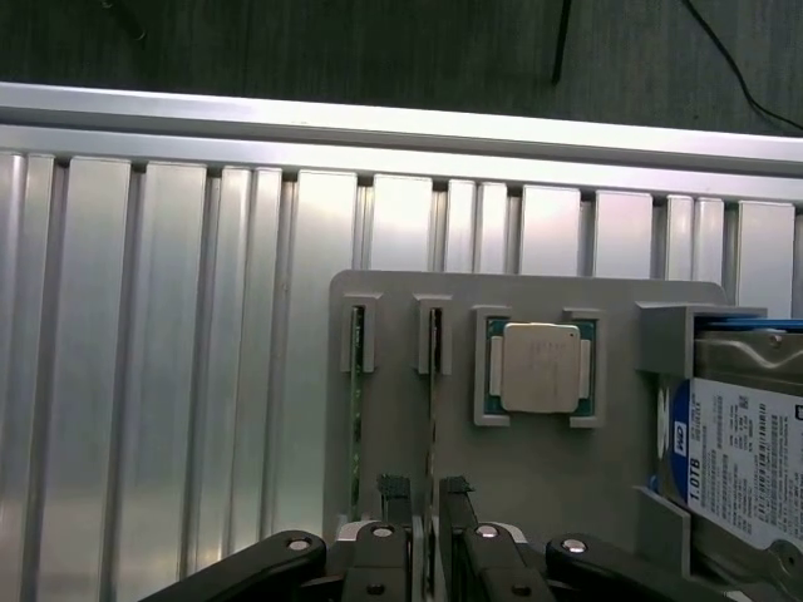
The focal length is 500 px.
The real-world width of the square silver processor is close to 4 cm.
